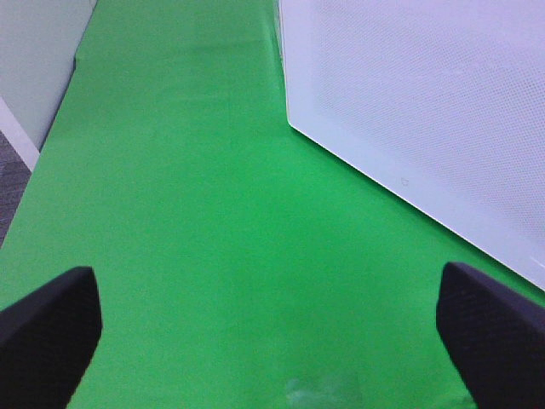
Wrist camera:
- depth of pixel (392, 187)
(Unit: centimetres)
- I'd estimate 45.7 centimetres.
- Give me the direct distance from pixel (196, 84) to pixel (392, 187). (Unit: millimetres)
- About 357 millimetres apart.
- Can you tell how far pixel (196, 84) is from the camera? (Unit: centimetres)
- 65.9 centimetres or so.
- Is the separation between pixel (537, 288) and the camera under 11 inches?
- No.
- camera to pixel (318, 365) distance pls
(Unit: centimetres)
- It's roughly 35.1 centimetres from the lens.
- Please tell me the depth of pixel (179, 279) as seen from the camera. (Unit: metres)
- That's 0.421 metres.
